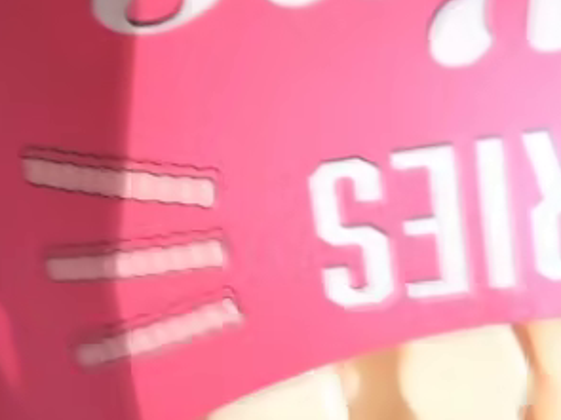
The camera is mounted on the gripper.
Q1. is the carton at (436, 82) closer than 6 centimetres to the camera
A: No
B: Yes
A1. B: Yes

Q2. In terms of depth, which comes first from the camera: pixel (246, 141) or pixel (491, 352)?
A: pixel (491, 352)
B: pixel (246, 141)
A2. B: pixel (246, 141)

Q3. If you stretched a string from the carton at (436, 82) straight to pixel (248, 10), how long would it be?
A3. 1.2 centimetres

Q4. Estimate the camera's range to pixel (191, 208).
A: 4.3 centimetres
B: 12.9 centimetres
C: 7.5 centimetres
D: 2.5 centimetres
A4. A: 4.3 centimetres

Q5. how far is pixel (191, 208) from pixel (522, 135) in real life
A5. 2.1 centimetres

